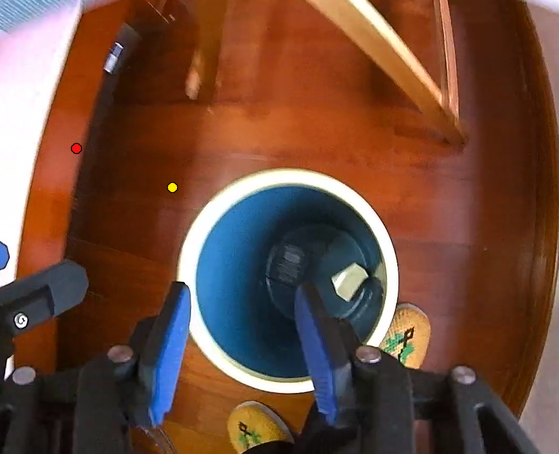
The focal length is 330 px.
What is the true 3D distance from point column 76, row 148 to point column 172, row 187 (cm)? 22.4 cm
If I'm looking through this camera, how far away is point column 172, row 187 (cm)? 67.6 cm
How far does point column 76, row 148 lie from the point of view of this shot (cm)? 55.1 cm
